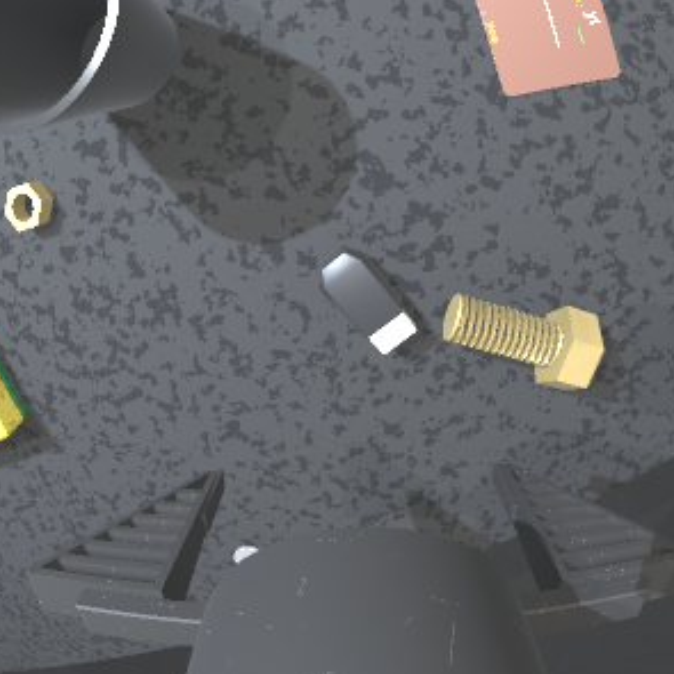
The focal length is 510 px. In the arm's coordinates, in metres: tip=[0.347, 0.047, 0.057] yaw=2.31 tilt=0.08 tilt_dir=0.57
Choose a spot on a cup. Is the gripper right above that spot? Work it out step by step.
Cup: pixel (51, 30)
Spot straight below the gripper: (358, 362)
Gap right in the picture ≈ -0.113 m
Gap up in the picture ≈ 0.148 m
Picture right, in the arm's axes = (cos(yaw), sin(yaw)) = (cos(2.31), sin(2.31)) = (-0.674, 0.739)
Picture up, in the arm's axes = (-sin(yaw), cos(yaw)) = (-0.739, -0.674)
Move = gap right * picture right + gap up * picture up = -0.113 * (-0.674, 0.739) + 0.148 * (-0.739, -0.674) = (-0.033, -0.183) m
Goal = tip + move = (0.347, 0.047) + (-0.033, -0.183) = (0.314, -0.136) m
Length of the move = sqrt((-0.033)^2 + (-0.183)^2) = 0.186 m
Lined up (within 0.02 m)? 0.186 >= 0.02, so no
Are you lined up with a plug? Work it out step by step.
Plug: pixel (366, 298)
Spot straight below the gripper: (358, 362)
Gap right in the picture ≈ 0.004 m
Gap up in the picture ≈ 0.034 m
Picture right, in the arm's axes = (cos(yaw), sin(yaw)) = (cos(2.31), sin(2.31)) = (-0.674, 0.739)
Picture up, in the arm's axes = (-sin(yaw), cos(yaw)) = (-0.739, -0.674)
Move = gap right * picture right + gap up * picture up = 0.004 * (-0.674, 0.739) + 0.034 * (-0.739, -0.674) = (-0.028, -0.020) m
Goal = tip + move = (0.347, 0.047) + (-0.028, -0.020) = (0.319, 0.027) m
Length of the move = sqrt((-0.028)^2 + (-0.020)^2) = 0.034 m
Lined up (within 0.02 m)? 0.034 >= 0.02, so no
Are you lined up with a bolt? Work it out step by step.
Bolt: pixel (531, 339)
Spot straight below the gripper: (358, 362)
Gap right in the picture ≈ 0.069 m
Gap up in the picture ≈ 0.019 m
Picture right, in the arm's axes = (cos(yaw), sin(yaw)) = (cos(2.31), sin(2.31)) = (-0.674, 0.739)
Picture up, in the arm's axes = (-sin(yaw), cos(yaw)) = (-0.739, -0.674)
Move = gap right * picture right + gap up * picture up = 0.069 * (-0.674, 0.739) + 0.019 * (-0.739, -0.674) = (-0.061, 0.038) m
Goal = tip + move = (0.347, 0.047) + (-0.061, 0.038) = (0.286, 0.085) m
Length of the move = sqrt((-0.061)^2 + 0.038^2) = 0.072 m
Lined up (within 0.02 m)? 0.072 >= 0.02, so no
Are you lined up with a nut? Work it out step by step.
Nut: pixel (21, 211)
Spot straight below the gripper: (358, 362)
Gap right in the picture ≈ -0.149 m
Gap up in the picture ≈ 0.077 m
Picture right, in the arm's axes = (cos(yaw), sin(yaw)) = (cos(2.31), sin(2.31)) = (-0.674, 0.739)
Picture up, in the arm's axes = (-sin(yaw), cos(yaw)) = (-0.739, -0.674)
Move = gap right * picture right + gap up * picture up = -0.149 * (-0.674, 0.739) + 0.077 * (-0.739, -0.674) = (0.044, -0.162) m
Goal = tip + move = (0.347, 0.047) + (0.044, -0.162) = (0.391, -0.115) m
Length of the move = sqrt(0.044^2 + (-0.162)^2) = 0.168 m
Lined up (within 0.02 m)? 0.168 >= 0.02, so no
